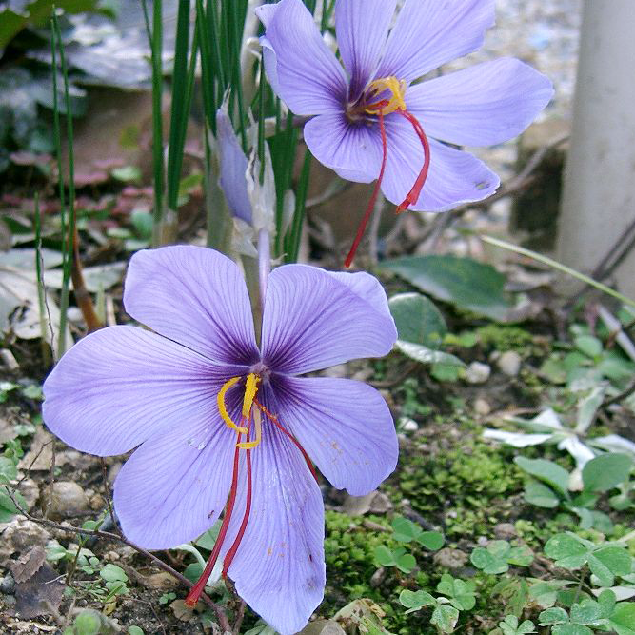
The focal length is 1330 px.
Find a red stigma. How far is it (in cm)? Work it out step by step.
Pixel: (380, 178)
Edges: (347, 267), (410, 113)
Span in pixels = sqrt((410 - 347)^2 + (267 - 113)^2) = 166 px
True span ≈ 2.7 cm
Distance = focal length * true span / span in pixels = 1330 * 2.7 / 166 = 21.6 cm
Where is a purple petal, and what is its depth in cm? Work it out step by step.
Pixel: (127, 389)
Edges: (43, 406), (241, 368)
Span in pixels = sqrt((241 - 43)^2 + (406 - 368)^2) = 202 px
True span ≈ 3.1 cm
Distance = focal length * true span / span in pixels = 1330 * 3.1 / 202 = 20.4 cm
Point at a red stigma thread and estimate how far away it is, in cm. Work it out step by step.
Pixel: (219, 540)
Edges: (192, 606), (242, 422)
Span in pixels = sqrt((242 - 192)^2 + (606 - 422)^2) = 191 px
True span ≈ 2.9 cm
Distance = focal length * true span / span in pixels = 1330 * 2.9 / 191 = 20.2 cm
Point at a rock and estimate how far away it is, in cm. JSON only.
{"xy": [67, 499], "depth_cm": 24.2}
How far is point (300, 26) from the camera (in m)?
0.213
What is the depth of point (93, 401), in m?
0.201
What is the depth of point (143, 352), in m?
0.204
